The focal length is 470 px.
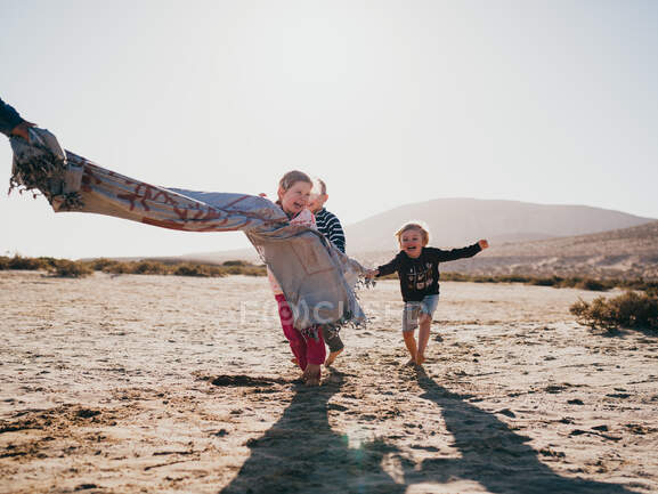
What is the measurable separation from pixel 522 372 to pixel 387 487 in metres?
3.14

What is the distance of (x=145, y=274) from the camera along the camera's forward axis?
18.9 metres

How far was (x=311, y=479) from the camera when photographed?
2231 mm

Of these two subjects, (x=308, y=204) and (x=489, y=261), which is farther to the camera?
(x=489, y=261)

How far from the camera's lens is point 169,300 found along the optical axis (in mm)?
11058

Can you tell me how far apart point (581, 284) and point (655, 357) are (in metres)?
16.1

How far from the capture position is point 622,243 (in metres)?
39.2

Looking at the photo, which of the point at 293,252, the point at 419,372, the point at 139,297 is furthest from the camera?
the point at 139,297

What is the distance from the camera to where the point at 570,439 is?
2837 millimetres

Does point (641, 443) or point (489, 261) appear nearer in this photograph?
point (641, 443)

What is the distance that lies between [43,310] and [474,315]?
27.4ft

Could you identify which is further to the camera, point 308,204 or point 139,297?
point 139,297

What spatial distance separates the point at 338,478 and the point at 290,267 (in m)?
2.06

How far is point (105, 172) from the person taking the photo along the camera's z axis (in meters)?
3.09

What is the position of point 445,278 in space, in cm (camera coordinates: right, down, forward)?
(644, 177, 2573)

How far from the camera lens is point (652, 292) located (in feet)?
26.6

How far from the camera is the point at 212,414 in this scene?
10.7ft

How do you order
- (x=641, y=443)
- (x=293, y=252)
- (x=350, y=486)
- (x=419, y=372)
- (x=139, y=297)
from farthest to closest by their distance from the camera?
(x=139, y=297) > (x=419, y=372) > (x=293, y=252) > (x=641, y=443) > (x=350, y=486)

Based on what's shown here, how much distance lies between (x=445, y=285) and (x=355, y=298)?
17442 mm

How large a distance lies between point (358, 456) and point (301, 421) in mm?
705

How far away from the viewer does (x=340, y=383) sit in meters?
4.25

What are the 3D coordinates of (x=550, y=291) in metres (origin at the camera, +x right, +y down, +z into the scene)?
(8.67, 1.75, 18.17)

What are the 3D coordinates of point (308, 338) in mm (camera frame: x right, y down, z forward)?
(-182, 813, 4151)
